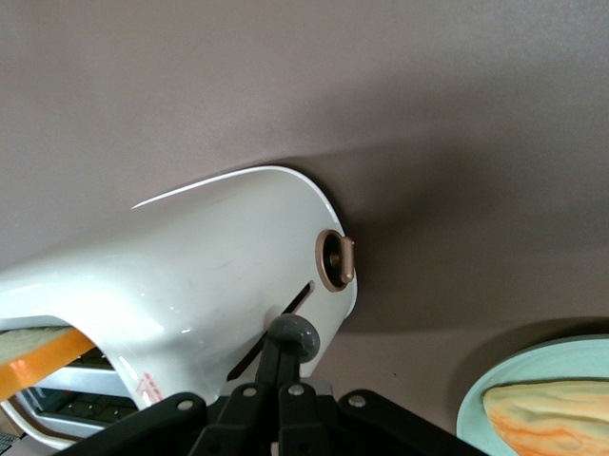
Measured from the camera, pixel (522, 139) is 8.0 inches away.
Depth-wise, of pixel (28, 223) and pixel (132, 298), the nearer is pixel (132, 298).
From where the picture was taken, pixel (127, 236) is about 6.5 inches away.
A string stretched from pixel (28, 223) to pixel (522, 139) would measure 21.3 inches.
Along the camera's viewing axis, pixel (41, 173) is 16.0 inches out.
Seen from the camera, pixel (527, 232) lies at a depth of 8.7 inches.
Pixel (159, 347) is at a depth of 5.5 inches.
